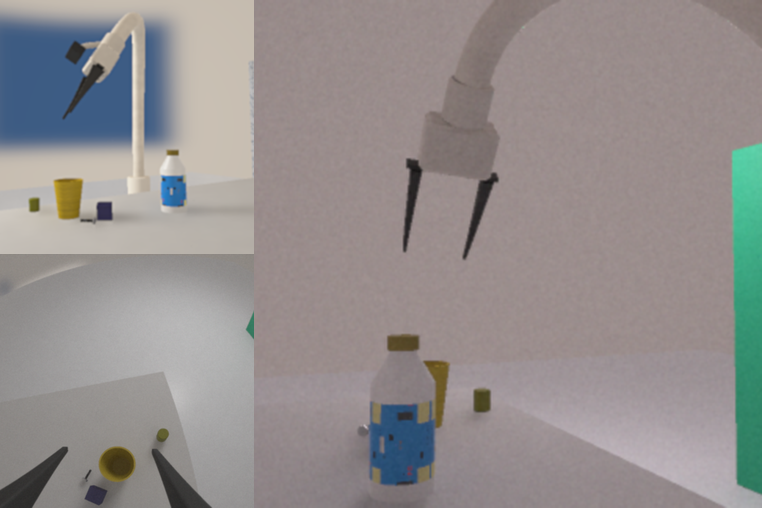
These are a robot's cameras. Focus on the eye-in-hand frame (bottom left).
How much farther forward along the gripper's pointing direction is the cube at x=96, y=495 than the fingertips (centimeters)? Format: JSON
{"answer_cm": 12.9}
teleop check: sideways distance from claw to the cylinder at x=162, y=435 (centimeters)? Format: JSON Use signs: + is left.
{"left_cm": -10.2}
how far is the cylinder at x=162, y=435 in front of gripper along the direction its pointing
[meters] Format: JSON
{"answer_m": 0.190}
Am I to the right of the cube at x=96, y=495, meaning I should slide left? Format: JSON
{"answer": true}
